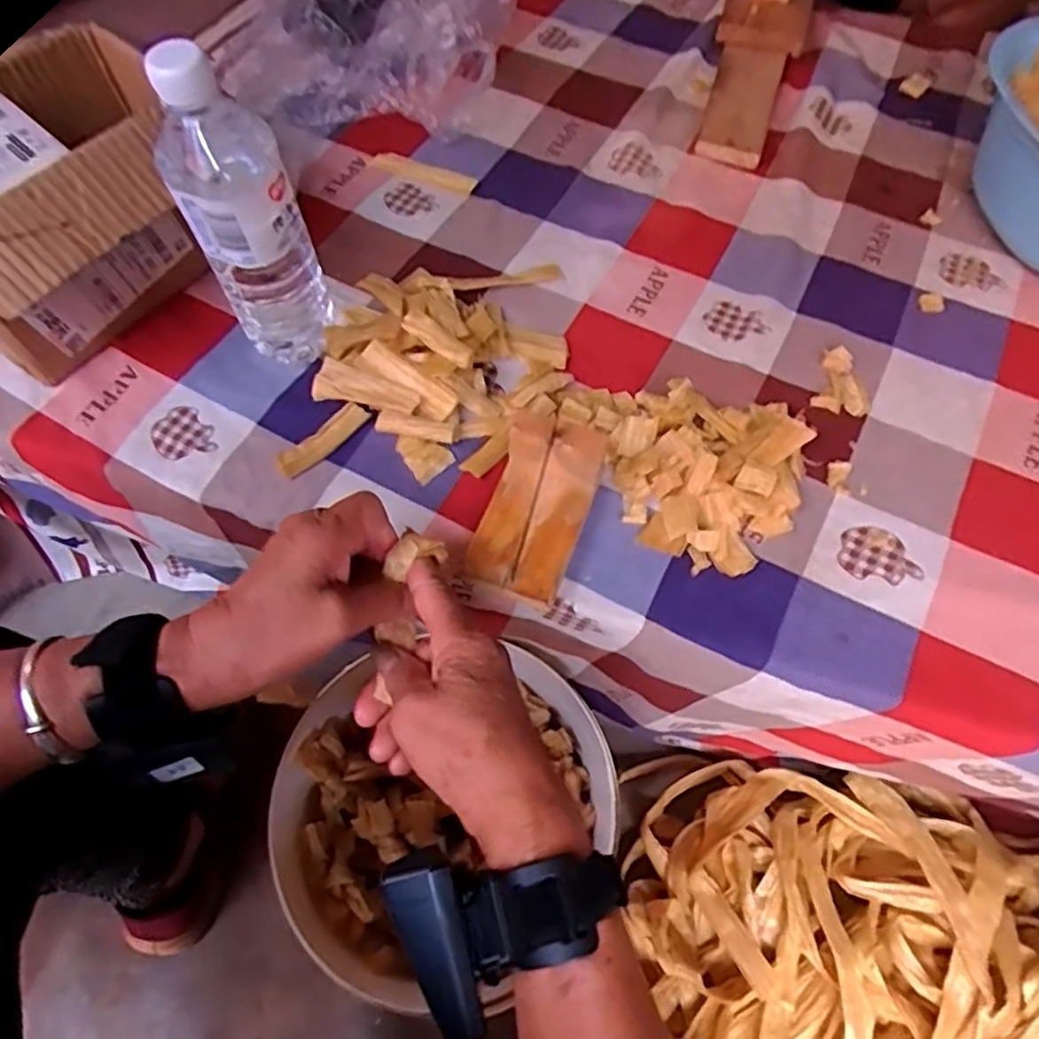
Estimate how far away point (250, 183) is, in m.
0.410
